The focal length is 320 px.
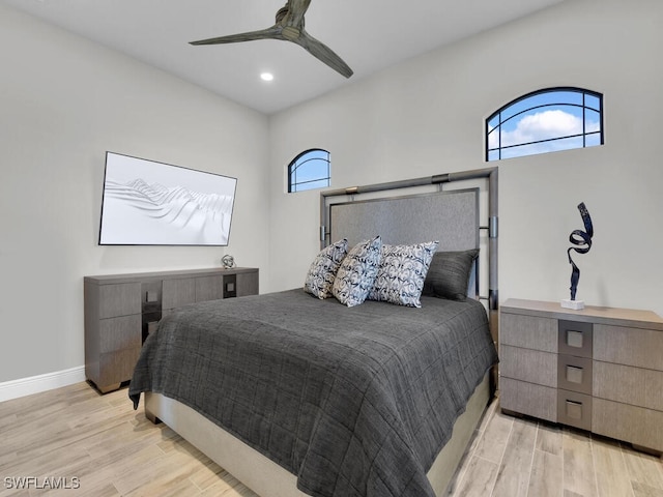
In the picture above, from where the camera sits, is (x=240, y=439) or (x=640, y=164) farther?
(x=640, y=164)

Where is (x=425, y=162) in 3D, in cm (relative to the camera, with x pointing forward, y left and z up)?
(301, -89, 82)

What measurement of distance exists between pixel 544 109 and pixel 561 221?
915 millimetres

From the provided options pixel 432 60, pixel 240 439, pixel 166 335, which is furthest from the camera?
pixel 432 60

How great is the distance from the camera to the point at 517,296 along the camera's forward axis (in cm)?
250

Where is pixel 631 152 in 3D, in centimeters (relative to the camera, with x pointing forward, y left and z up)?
(211, -199, 63)

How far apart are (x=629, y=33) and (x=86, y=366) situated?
4.82m

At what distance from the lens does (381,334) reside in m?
1.43

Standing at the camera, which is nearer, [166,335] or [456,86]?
[166,335]

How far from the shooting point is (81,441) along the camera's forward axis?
1872 millimetres

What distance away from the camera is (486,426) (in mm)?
2029

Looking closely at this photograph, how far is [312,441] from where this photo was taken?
113 centimetres

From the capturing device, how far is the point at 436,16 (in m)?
2.50

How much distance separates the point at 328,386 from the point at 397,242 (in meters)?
2.11

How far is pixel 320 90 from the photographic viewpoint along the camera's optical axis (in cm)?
370

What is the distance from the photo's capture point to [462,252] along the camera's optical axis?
263 centimetres

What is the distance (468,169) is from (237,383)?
8.07 feet

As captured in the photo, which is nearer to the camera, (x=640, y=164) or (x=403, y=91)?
(x=640, y=164)

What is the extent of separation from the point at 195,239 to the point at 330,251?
1.77 meters

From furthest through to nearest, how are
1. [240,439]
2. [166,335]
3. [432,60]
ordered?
1. [432,60]
2. [166,335]
3. [240,439]

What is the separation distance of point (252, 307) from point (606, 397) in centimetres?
214

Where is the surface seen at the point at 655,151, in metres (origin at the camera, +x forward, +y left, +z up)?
(2.04, -2.08, 0.62)

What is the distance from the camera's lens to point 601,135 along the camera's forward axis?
2.25 metres
